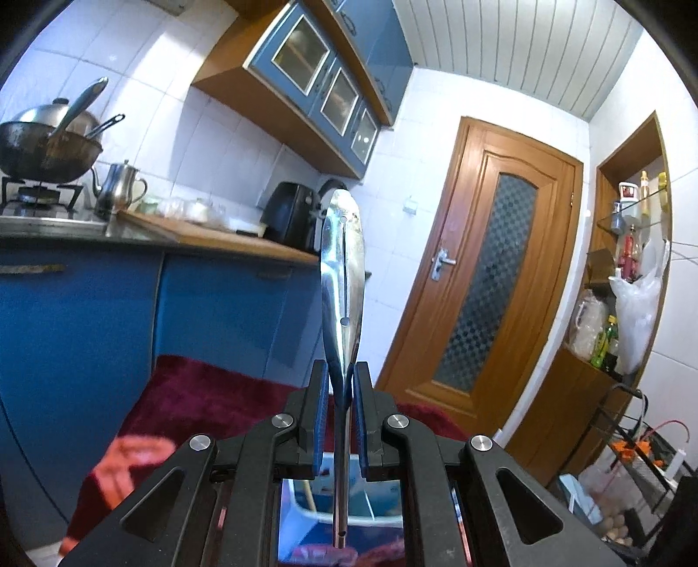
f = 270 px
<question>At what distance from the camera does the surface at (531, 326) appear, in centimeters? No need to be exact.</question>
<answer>Estimated at 124 cm.</answer>
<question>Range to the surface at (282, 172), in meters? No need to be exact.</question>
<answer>The camera is 1.32 m from the surface at (282, 172).</answer>
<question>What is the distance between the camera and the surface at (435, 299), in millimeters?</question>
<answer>Approximately 1425 mm.</answer>
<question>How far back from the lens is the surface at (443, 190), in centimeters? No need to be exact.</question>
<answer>It's about 138 cm away.</answer>
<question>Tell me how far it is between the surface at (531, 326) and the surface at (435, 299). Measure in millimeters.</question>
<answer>Straight line: 596 mm.</answer>
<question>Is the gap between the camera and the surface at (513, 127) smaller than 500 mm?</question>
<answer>nope</answer>
